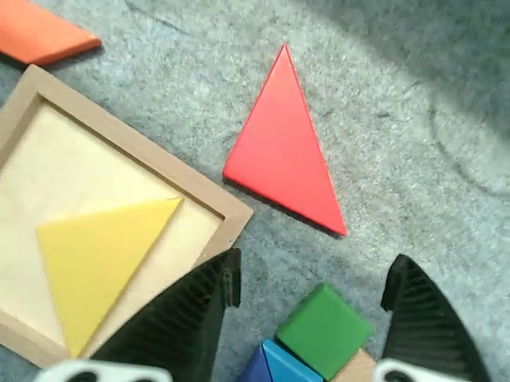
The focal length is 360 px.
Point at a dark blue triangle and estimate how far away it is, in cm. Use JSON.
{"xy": [257, 358], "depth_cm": 17.7}
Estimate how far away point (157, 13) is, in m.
0.171
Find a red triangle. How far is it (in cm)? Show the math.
Location: (275, 159)
Endpoints: (223, 170), (316, 139)
Span in the image = sqrt((316 - 223)^2 + (170 - 139)^2) = 98 px
Real span: about 4.6 cm
Depth = focal length * real span / span in the image = 360 * 4.6 / 98 = 16.9 cm
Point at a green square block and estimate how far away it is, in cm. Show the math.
Location: (324, 330)
Endpoints: (298, 307), (351, 356)
Span in the image = sqrt((351 - 298)^2 + (356 - 307)^2) = 72 px
Real span: about 3.5 cm
Depth = focal length * real span / span in the image = 360 * 3.5 / 72 = 17.5 cm
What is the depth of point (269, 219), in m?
0.182
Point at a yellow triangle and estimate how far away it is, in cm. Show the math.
Location: (92, 252)
Endpoints: (46, 224), (128, 278)
Span in the image = sqrt((128 - 46)^2 + (278 - 224)^2) = 98 px
Real span: about 4.6 cm
Depth = focal length * real span / span in the image = 360 * 4.6 / 98 = 16.9 cm
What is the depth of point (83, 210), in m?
0.175
